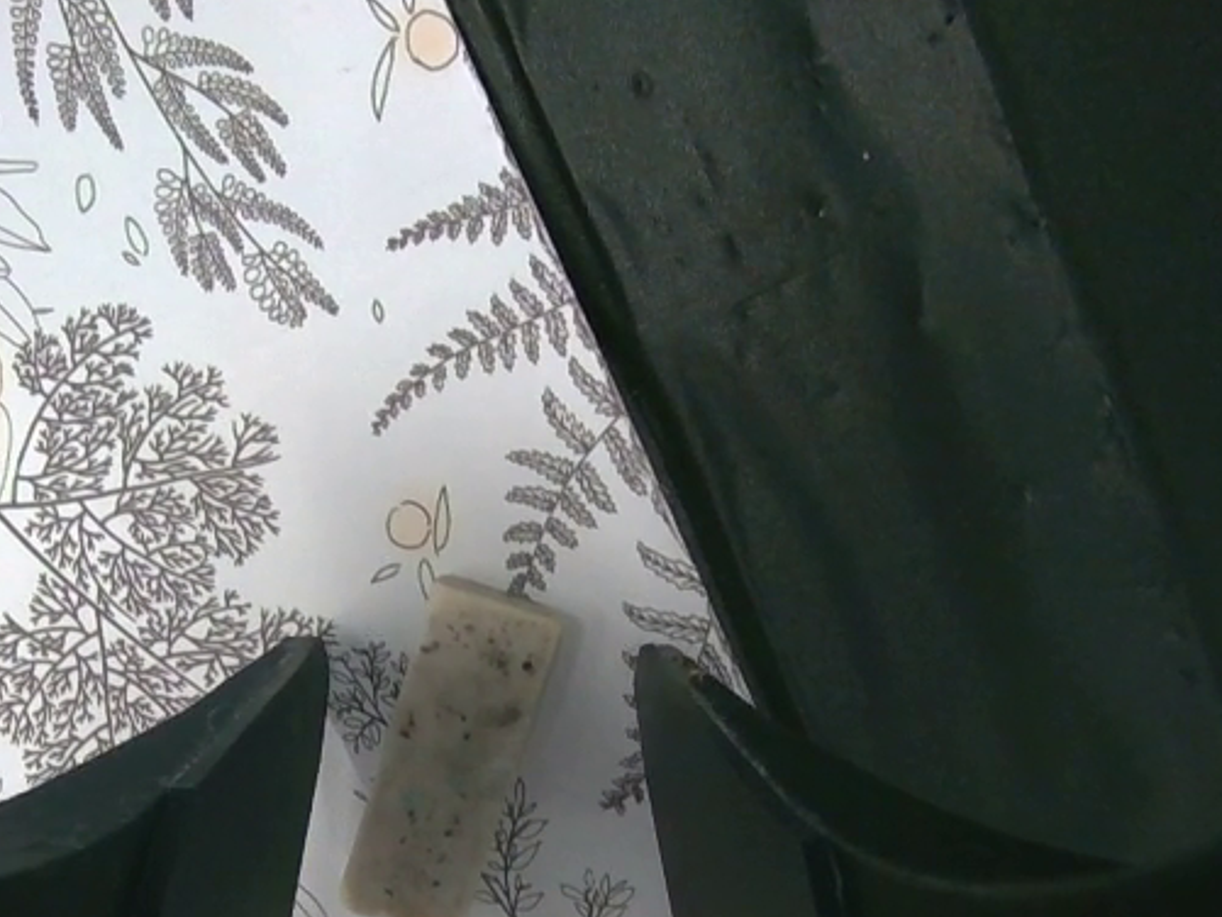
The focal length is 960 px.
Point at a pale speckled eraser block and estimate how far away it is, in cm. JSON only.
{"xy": [452, 745], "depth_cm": 14.4}
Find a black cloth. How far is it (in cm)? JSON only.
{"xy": [947, 320], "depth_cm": 14.4}
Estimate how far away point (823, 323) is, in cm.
14.5
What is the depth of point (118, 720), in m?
0.158
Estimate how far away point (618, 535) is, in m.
0.150
